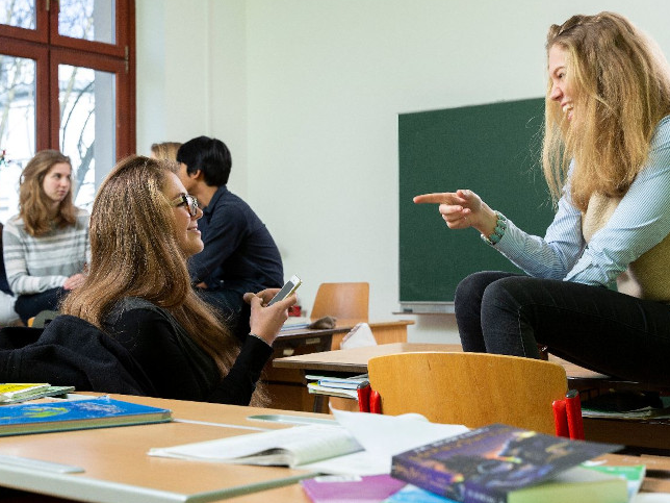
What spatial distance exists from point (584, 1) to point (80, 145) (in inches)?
140

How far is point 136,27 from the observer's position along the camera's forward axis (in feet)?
23.5

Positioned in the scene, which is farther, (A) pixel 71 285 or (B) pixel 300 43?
(B) pixel 300 43

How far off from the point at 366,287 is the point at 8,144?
2631 millimetres

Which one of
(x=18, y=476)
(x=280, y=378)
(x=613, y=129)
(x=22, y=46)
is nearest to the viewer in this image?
(x=18, y=476)

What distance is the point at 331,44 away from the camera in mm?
7071

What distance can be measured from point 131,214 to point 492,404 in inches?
36.1

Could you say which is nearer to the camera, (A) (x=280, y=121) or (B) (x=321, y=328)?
(B) (x=321, y=328)

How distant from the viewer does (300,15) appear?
23.8ft

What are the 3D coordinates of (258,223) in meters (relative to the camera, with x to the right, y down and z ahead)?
(-0.34, -0.13, 4.42)

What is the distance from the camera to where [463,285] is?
7.44 feet

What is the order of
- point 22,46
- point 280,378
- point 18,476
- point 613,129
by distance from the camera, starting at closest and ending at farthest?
point 18,476 < point 613,129 < point 280,378 < point 22,46

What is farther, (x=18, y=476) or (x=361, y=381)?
(x=361, y=381)

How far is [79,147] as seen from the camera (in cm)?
695

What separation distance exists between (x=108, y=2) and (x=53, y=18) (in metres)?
0.54

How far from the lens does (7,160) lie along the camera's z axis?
6.45m

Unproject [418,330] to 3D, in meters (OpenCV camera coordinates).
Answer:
(0.55, 0.52, 6.49)

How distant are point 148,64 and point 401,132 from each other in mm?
1951

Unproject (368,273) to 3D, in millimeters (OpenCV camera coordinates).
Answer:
(235, 151, 6827)

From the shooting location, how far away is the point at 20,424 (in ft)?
4.22

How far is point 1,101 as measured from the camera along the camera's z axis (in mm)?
6440

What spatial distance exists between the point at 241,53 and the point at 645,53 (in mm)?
5575

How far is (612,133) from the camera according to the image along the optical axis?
2258mm
